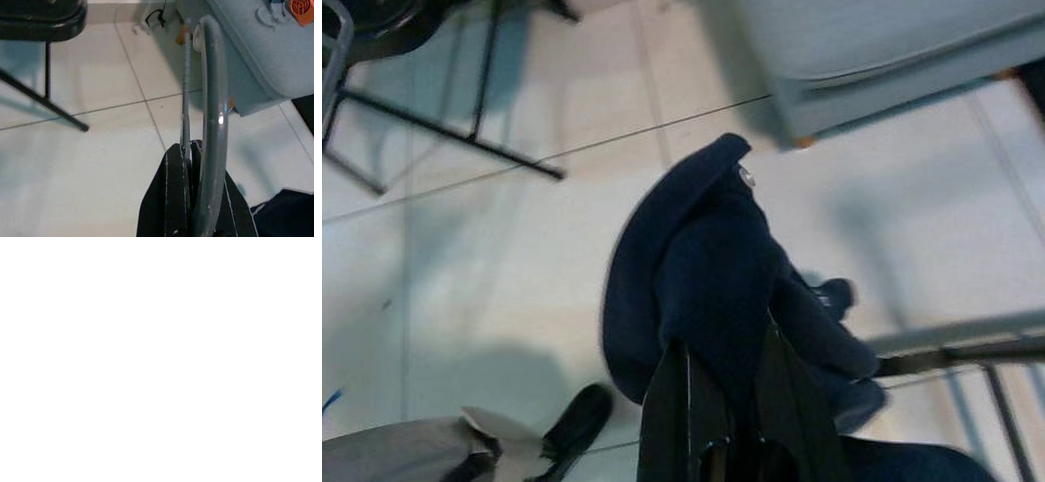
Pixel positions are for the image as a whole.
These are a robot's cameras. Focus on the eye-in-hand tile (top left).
What distance separates the spot at pixel (145, 73) from the camera?
Answer:
98 centimeters.
Depth order question: does the spot at pixel (149, 98) come after the spot at pixel (300, 8) going away from the camera? Return a boolean.
Answer:
True
Next, the distance between the spot at pixel (300, 8) and the spot at pixel (164, 22).
Answer:
53 centimeters.
What distance is the spot at pixel (171, 190) from the camera at?
Answer:
7 centimeters.
Tell me the distance from the camera to the spot at pixel (131, 90).
Answer:
93 centimeters.
Estimate depth: the spot at pixel (164, 22).
Answer:
107 centimeters.
